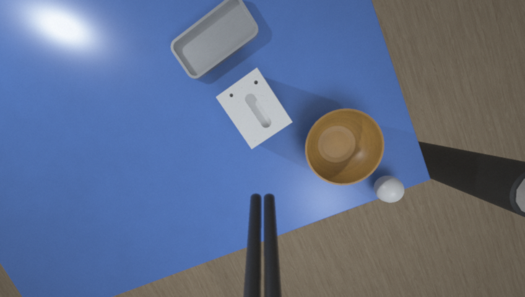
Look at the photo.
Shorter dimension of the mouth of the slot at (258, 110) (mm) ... 15 millimetres
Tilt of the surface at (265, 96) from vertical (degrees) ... 90°
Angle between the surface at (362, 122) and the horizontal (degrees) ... 62°
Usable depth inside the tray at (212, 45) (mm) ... 8 millimetres
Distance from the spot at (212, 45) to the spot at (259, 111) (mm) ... 142 millimetres
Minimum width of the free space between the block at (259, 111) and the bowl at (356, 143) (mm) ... 31 millimetres
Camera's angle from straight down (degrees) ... 9°
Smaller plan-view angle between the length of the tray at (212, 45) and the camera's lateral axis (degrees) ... 34°
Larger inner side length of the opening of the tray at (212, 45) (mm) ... 126 millimetres
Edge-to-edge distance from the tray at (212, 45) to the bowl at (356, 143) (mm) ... 163 millimetres
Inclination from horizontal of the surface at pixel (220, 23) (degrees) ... 0°
